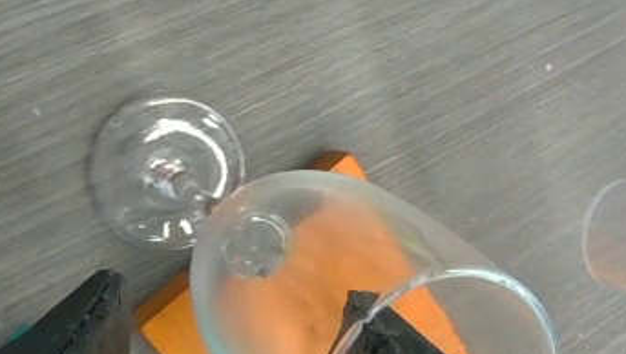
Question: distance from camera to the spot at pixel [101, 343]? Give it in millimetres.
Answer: About 108 millimetres

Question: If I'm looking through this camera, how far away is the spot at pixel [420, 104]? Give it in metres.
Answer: About 0.395 metres

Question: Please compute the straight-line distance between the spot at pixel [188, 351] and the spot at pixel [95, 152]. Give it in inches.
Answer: About 3.6 inches

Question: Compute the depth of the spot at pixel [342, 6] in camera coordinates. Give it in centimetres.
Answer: About 36.7 centimetres

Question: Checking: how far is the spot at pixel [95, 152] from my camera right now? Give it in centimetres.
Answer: About 31.7 centimetres

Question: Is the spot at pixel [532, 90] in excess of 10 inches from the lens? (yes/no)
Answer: Yes

